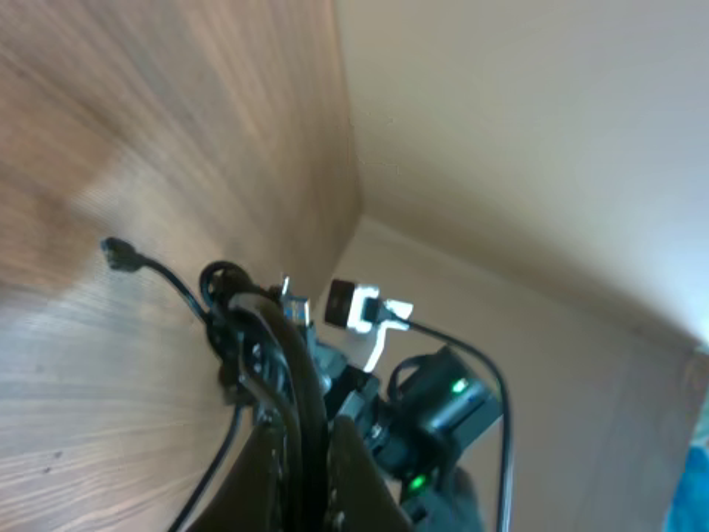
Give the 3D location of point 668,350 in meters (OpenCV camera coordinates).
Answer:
(0.614, 0.168, 0.999)

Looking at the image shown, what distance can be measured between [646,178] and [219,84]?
482mm

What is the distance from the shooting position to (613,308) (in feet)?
3.284

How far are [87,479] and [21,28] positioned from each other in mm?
423

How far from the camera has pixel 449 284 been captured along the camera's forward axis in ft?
3.530

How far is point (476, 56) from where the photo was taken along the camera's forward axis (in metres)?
0.507

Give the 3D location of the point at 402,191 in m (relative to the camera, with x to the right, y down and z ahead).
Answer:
(0.086, -0.138, 0.902)

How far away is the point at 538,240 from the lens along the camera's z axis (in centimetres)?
85.0

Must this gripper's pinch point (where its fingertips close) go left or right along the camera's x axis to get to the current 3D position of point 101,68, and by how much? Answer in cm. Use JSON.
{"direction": "left", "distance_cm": 13.8}

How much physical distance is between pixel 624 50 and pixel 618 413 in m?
0.784

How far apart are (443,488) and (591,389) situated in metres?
0.734

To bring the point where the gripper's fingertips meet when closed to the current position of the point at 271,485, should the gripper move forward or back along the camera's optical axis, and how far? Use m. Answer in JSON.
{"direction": "back", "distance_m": 0.030}

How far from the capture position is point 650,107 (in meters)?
0.472

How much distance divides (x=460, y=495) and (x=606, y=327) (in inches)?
30.21

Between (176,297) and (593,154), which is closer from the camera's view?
(176,297)

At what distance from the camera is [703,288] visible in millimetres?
758

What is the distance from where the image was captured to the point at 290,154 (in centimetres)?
57.9

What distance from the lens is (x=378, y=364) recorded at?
3.429 ft

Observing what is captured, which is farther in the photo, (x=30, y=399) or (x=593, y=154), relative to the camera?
(x=593, y=154)

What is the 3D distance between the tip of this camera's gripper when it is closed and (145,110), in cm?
29.2

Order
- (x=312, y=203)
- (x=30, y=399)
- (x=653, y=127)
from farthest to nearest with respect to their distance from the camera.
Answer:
(x=312, y=203) > (x=653, y=127) > (x=30, y=399)

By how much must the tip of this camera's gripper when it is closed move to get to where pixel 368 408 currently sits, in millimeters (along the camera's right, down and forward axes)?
(20, 75, 275)

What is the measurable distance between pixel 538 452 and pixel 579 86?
29.62 inches

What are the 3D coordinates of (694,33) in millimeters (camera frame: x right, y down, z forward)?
(255, -176, 386)

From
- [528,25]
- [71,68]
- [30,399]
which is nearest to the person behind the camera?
[71,68]

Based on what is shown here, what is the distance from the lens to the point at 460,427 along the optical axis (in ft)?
1.305

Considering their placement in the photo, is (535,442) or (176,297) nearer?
(176,297)
